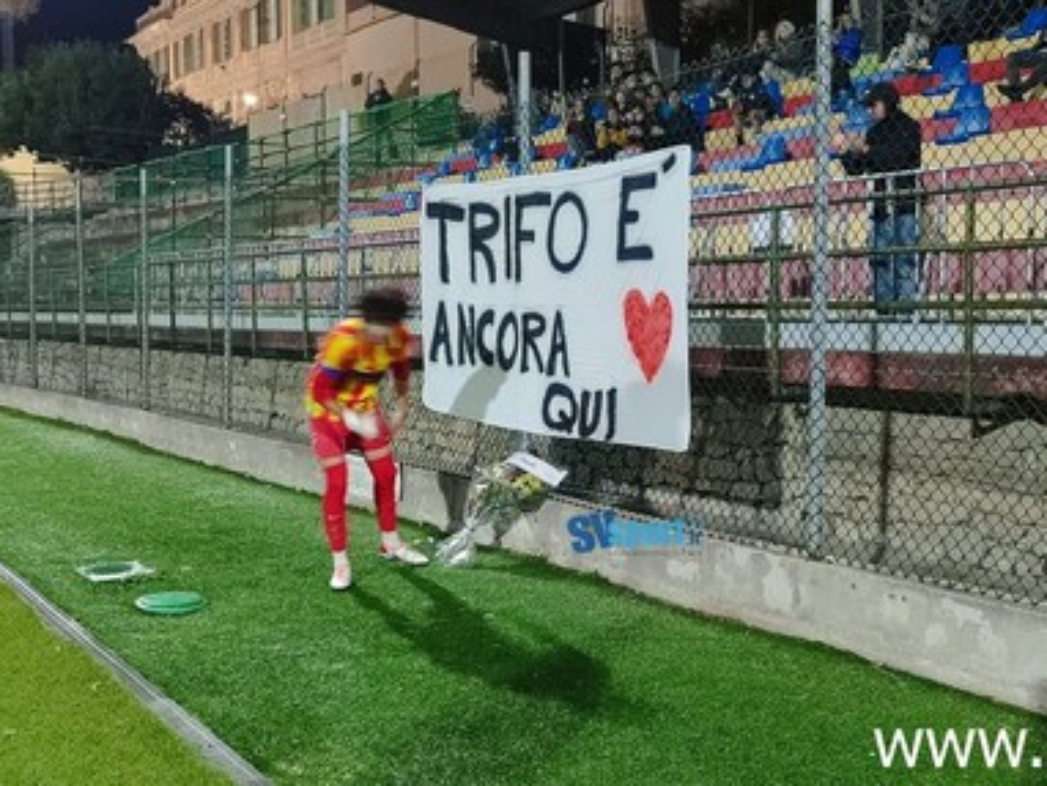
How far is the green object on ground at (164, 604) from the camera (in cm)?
578.5
